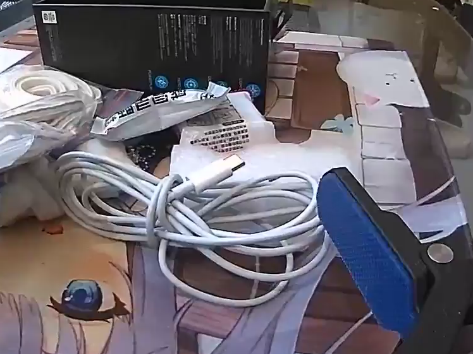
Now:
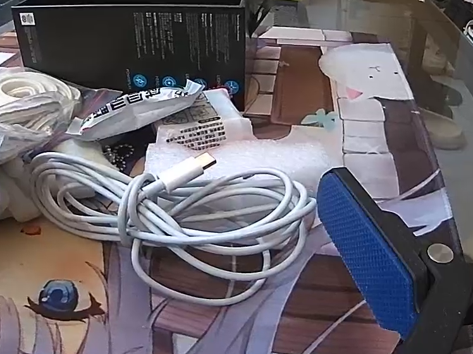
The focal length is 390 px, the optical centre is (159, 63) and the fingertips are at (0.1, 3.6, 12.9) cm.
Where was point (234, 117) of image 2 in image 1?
[258, 120]
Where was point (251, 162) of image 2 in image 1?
[277, 165]
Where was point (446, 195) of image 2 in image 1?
[461, 202]
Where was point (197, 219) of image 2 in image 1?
[223, 220]
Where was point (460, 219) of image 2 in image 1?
out of view
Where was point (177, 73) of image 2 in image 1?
[199, 75]
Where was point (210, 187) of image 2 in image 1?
[237, 189]
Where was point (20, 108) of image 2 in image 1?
[44, 107]
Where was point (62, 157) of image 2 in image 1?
[89, 156]
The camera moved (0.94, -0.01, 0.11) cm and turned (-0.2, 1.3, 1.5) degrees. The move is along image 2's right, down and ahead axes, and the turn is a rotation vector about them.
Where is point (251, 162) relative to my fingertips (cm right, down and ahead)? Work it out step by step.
Match in image 1: (277, 165)
Lens distortion: too large to triangulate
Depth: about 17.9 cm
Right of the camera: about 4.4 cm
Down from the camera: about 4.7 cm
Offset = (right, down, depth) - fingertips = (4.4, 4.7, 17.9) - (0.1, 3.6, 12.9) = (4.3, 1.1, 5.0) cm
Would the fingertips close on that exact spot? no
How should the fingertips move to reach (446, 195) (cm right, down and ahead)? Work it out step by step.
Match in image 1: (461, 202)
Lens distortion: too large to triangulate
Depth: about 16.1 cm
Right of the camera: about 15.7 cm
Down from the camera: about 7.2 cm
Offset = (right, down, depth) - fingertips = (15.7, 7.2, 16.1) - (0.1, 3.6, 12.9) = (15.6, 3.6, 3.2) cm
Would the fingertips close on that exact spot? no
